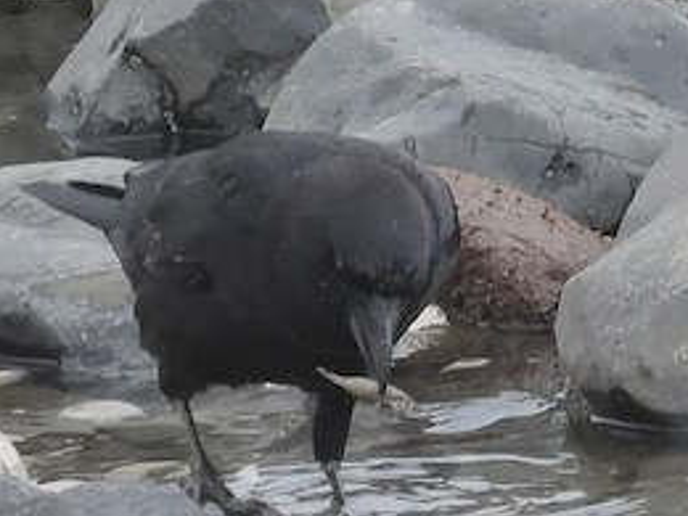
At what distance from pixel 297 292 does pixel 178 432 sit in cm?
279

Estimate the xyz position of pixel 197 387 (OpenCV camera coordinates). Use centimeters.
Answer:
(-29, 26, 1344)

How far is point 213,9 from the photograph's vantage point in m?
20.5

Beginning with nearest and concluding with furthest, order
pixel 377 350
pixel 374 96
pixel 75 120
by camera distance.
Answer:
pixel 377 350 < pixel 374 96 < pixel 75 120

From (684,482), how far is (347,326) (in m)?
1.76

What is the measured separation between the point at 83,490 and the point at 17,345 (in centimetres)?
416

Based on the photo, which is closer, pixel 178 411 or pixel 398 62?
pixel 178 411

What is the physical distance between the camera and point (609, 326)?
14754 millimetres

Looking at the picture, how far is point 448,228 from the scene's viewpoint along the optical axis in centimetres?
1265

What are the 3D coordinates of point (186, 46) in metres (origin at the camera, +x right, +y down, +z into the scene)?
(-0.48, -0.65, 20.69)

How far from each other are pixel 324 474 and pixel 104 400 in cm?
180

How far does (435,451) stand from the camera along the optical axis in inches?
575

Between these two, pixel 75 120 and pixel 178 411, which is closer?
pixel 178 411

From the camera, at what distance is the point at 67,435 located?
15.1 m

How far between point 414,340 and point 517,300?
0.31 metres

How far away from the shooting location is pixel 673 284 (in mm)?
14748

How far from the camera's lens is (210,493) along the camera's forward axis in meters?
13.3

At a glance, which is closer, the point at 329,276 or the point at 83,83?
the point at 329,276

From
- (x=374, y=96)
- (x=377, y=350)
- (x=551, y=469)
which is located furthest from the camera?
(x=374, y=96)

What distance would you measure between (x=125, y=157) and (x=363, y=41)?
7.93ft

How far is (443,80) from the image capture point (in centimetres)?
1779

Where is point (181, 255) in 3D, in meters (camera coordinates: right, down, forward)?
(-0.31, -0.01, 12.87)

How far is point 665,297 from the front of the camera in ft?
48.2
